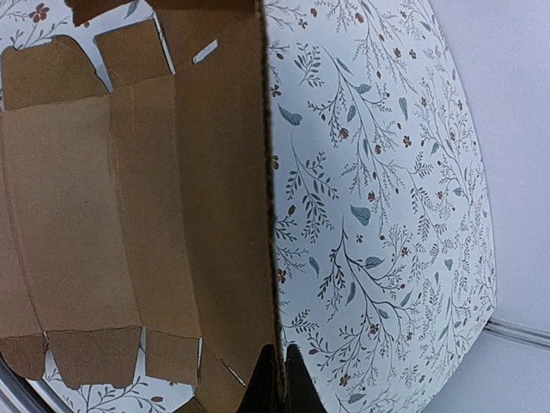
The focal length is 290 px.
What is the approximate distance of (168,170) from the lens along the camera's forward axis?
190 millimetres

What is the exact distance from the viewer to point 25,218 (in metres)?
0.156

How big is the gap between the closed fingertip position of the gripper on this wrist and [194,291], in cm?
12.0

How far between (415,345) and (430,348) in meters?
0.060

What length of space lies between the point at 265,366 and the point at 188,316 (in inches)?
5.69

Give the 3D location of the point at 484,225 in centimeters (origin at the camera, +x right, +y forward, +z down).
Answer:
(41.1, 47.9, 4.2)

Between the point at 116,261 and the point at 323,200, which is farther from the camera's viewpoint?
the point at 323,200

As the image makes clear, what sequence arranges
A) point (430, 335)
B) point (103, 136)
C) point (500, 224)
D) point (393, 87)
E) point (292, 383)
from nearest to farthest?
1. point (292, 383)
2. point (103, 136)
3. point (393, 87)
4. point (430, 335)
5. point (500, 224)

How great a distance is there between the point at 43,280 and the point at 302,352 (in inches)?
10.03

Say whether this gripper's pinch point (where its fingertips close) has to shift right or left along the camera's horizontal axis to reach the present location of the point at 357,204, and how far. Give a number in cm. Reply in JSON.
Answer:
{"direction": "right", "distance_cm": 8.7}

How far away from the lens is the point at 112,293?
0.625 feet

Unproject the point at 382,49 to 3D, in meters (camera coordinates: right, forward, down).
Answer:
(0.139, 0.330, -0.203)

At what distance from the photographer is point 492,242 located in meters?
0.507

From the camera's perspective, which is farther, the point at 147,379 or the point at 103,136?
the point at 147,379

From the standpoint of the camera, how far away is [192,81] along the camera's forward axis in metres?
0.151

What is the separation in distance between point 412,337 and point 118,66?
0.479 metres

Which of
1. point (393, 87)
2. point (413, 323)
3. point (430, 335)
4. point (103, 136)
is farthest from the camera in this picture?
point (430, 335)

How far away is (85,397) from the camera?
182mm

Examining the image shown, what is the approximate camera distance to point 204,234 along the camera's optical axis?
0.551ft

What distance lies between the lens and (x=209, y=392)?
0.185m

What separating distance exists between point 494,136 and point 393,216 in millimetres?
310

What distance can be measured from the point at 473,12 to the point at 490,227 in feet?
1.372

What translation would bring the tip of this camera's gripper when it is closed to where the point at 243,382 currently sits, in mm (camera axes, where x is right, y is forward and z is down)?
(-20, 57, 52)

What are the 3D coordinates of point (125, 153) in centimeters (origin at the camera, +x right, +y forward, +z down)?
(-10.7, 18.7, -3.6)

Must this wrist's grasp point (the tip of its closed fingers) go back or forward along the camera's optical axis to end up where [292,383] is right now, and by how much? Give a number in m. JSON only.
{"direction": "back", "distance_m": 0.026}

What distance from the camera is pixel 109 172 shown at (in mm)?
186

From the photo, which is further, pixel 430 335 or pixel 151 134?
pixel 430 335
